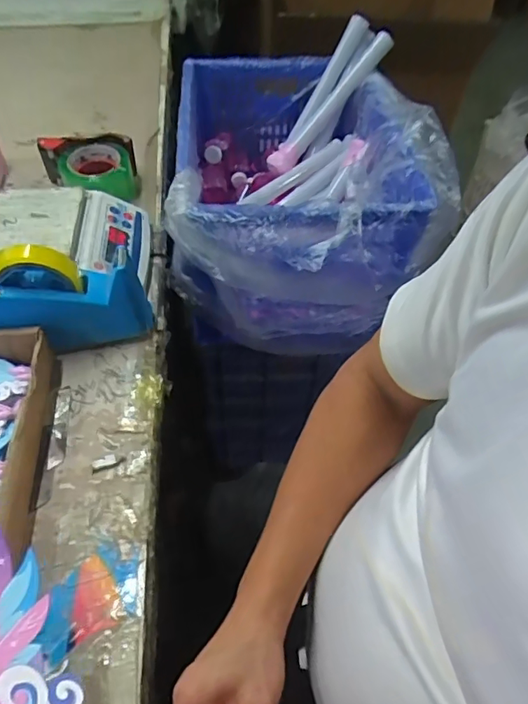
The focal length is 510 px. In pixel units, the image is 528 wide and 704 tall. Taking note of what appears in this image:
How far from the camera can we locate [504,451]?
0.23m

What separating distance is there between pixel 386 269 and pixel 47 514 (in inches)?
19.52

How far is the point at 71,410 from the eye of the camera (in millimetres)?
561

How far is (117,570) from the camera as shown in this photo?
0.45 meters

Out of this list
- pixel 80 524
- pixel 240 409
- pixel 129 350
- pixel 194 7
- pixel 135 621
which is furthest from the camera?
pixel 194 7

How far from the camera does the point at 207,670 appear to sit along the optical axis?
342 millimetres

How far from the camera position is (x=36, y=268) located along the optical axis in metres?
0.54

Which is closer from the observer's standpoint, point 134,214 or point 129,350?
point 129,350

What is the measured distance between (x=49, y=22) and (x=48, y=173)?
0.79m

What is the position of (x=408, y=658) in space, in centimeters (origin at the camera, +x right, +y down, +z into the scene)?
(8.3, 17.6, 29.1)

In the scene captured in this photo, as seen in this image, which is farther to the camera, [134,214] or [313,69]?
[313,69]

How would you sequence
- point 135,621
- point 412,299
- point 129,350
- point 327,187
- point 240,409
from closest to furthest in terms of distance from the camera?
point 412,299 → point 135,621 → point 129,350 → point 327,187 → point 240,409

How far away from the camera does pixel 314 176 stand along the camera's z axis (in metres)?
0.95

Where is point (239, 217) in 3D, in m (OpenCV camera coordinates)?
(-0.030, -0.164, 0.620)

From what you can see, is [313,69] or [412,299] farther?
[313,69]

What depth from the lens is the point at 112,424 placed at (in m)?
0.55

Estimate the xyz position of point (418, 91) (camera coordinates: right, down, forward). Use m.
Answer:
(0.448, -0.758, 1.473)

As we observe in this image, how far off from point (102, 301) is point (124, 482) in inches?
8.29

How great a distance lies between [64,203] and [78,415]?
0.30 metres

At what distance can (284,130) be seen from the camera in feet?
3.60

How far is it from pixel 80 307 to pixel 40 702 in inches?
15.36

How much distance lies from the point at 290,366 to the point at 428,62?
110.4cm

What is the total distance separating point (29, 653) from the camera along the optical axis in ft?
1.03
